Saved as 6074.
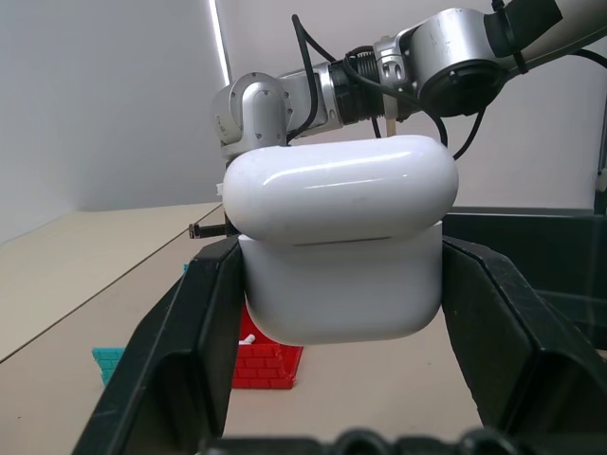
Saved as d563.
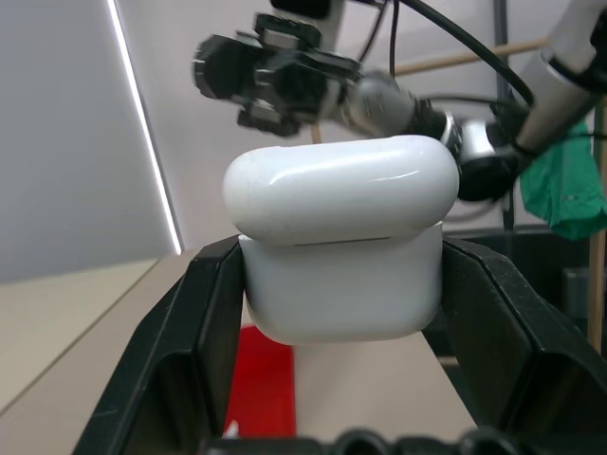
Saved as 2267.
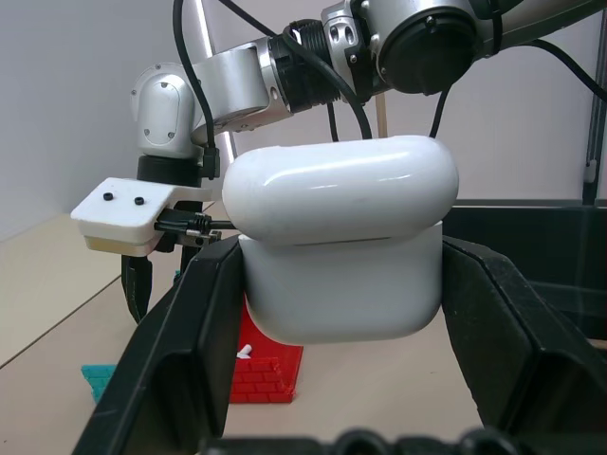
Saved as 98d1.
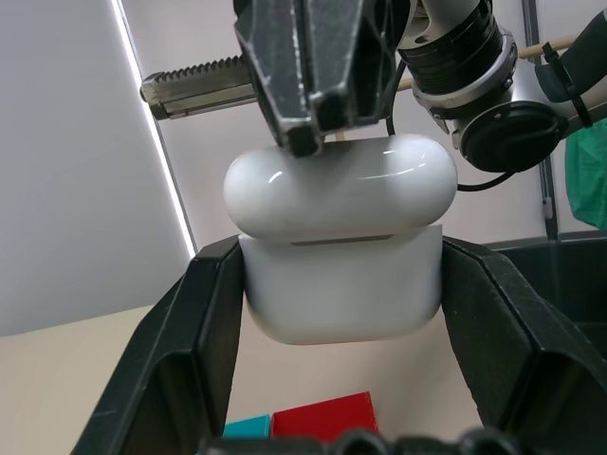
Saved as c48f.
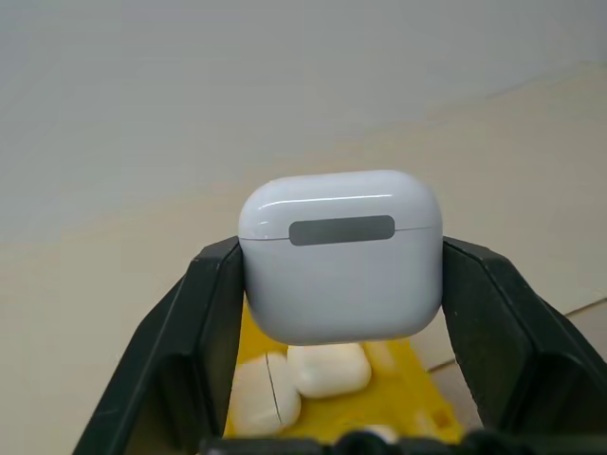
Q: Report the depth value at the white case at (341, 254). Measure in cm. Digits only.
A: 8.8
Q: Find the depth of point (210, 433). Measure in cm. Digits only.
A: 6.8
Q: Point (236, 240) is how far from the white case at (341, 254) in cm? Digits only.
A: 2.7
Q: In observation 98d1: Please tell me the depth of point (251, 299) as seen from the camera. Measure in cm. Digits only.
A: 9.5
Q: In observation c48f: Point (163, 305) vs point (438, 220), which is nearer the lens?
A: point (163, 305)
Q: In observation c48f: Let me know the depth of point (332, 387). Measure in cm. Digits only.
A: 21.6
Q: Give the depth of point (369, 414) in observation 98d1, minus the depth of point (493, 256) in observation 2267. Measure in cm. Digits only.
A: 20.4
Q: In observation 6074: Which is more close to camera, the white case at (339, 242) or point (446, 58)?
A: white case at (339, 242)
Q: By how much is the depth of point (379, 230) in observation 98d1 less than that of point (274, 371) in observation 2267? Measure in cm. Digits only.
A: 15.8
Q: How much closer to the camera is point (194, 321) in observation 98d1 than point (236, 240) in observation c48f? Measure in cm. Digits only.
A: 3.1
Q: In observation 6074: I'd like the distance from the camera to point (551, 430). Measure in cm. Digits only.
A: 6.2
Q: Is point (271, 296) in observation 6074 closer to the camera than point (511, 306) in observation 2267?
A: no
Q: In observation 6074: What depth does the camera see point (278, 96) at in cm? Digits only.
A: 29.9
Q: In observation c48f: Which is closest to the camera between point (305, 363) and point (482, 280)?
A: point (482, 280)
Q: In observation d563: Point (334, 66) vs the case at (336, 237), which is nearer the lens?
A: case at (336, 237)
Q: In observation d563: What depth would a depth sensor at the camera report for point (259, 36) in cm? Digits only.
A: 22.7
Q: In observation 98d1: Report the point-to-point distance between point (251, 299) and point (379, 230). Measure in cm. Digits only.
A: 3.8
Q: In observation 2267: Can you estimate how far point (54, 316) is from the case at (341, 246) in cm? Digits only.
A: 38.3
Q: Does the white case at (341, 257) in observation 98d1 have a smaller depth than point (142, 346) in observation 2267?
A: no
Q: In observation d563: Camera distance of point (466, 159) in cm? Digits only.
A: 32.1
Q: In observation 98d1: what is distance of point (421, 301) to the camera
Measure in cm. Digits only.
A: 8.9
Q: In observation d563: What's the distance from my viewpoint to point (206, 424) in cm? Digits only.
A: 6.8
